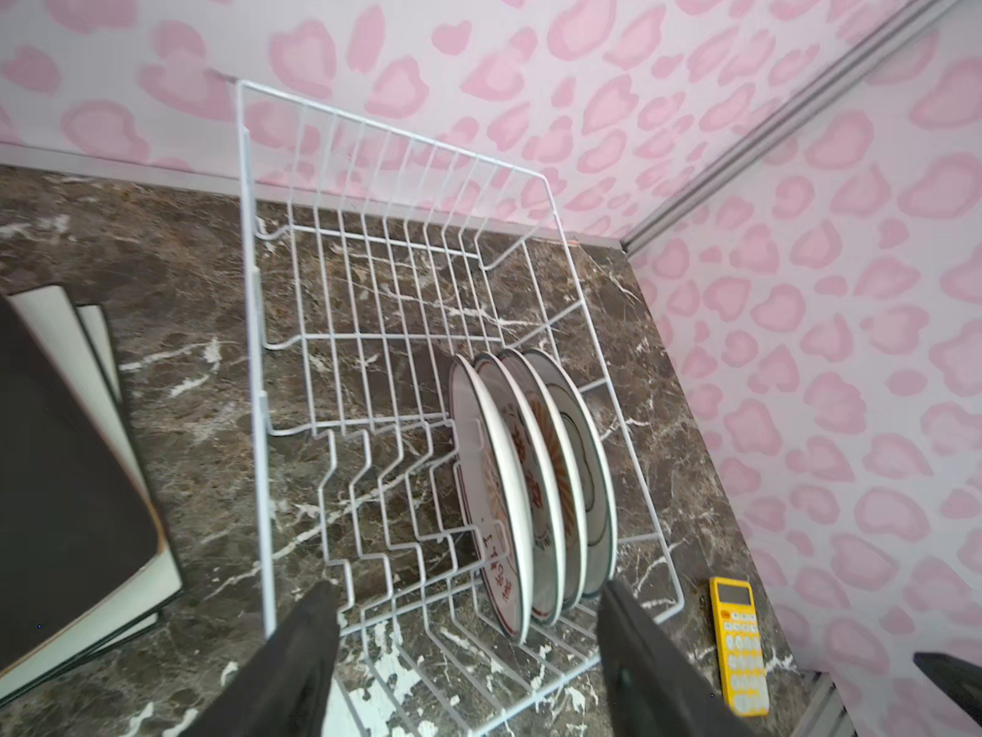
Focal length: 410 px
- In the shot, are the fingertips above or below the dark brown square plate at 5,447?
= below
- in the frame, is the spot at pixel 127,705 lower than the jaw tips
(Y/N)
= Y
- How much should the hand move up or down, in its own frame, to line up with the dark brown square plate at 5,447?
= down: 56 millimeters
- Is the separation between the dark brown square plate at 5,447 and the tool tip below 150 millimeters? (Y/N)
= N
